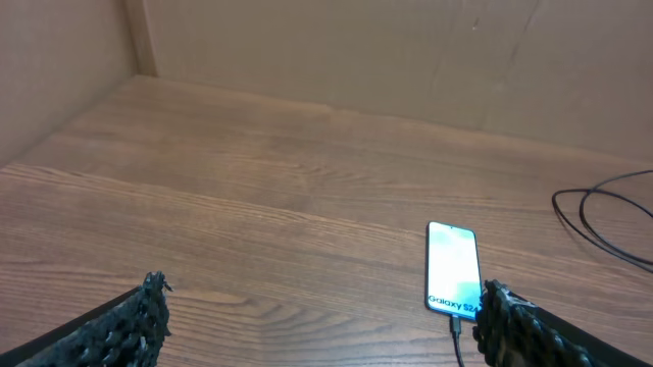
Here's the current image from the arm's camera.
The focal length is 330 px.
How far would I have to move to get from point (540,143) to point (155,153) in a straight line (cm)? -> It's about 85.1 cm.
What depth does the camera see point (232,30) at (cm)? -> 74.1 cm, roughly.
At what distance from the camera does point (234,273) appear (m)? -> Point (234,273) sits about 0.440 m away.
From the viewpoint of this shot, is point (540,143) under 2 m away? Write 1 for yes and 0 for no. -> 1
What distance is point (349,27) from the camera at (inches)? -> 27.8 in, roughly.
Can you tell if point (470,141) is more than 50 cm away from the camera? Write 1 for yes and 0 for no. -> 1
